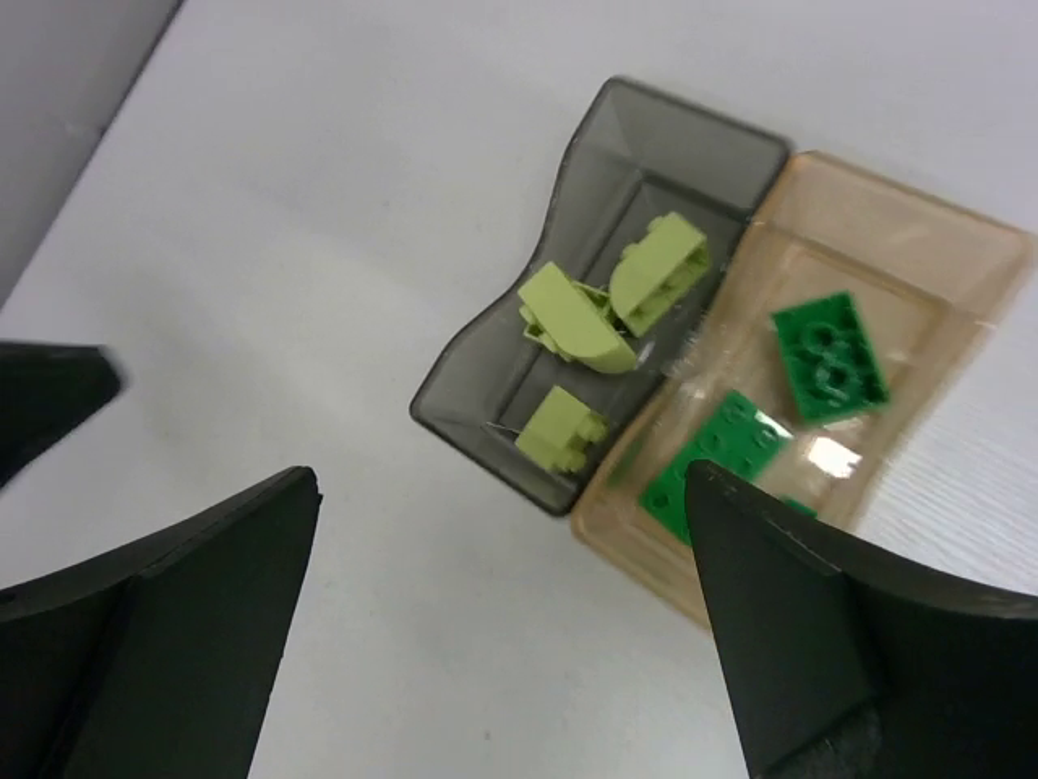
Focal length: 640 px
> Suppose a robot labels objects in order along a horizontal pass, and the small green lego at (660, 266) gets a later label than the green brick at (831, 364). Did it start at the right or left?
right
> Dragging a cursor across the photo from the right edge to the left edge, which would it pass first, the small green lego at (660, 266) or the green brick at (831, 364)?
the green brick
